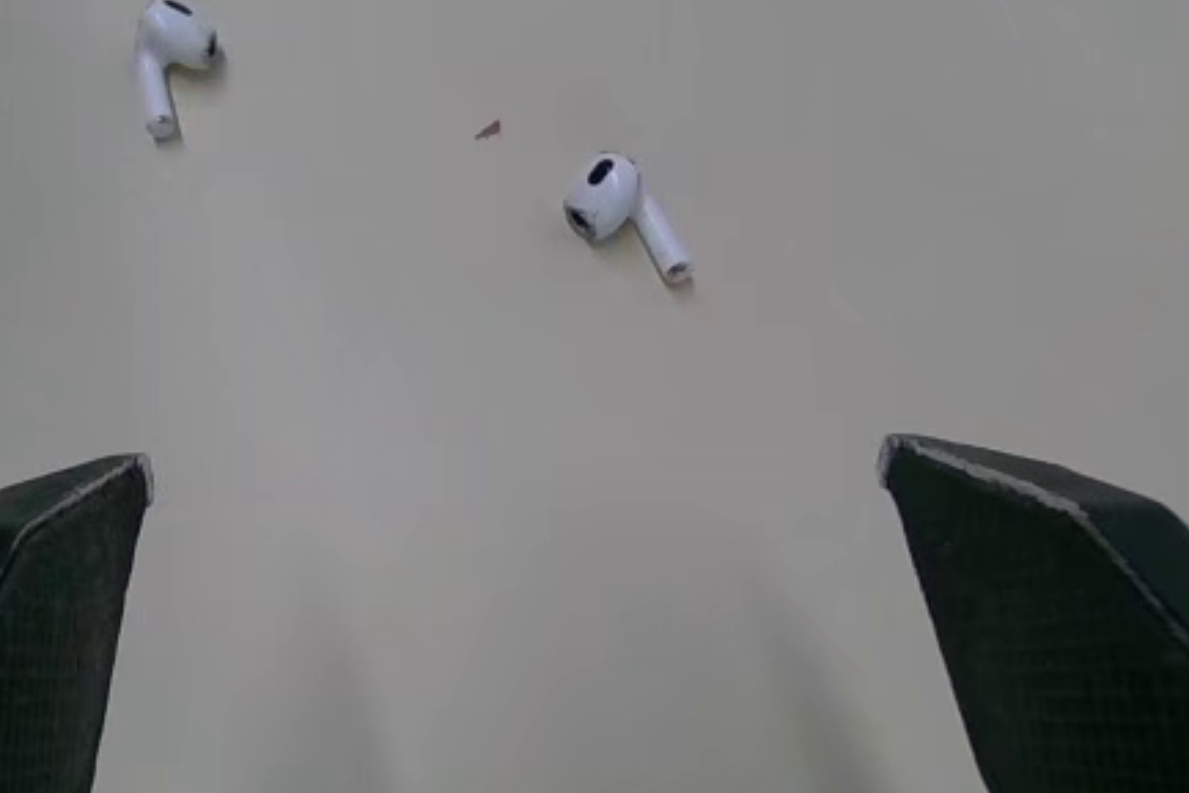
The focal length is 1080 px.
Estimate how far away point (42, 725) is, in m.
0.075
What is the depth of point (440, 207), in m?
0.225
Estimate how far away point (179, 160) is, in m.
0.228
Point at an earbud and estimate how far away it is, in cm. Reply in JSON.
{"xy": [171, 34], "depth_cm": 23.1}
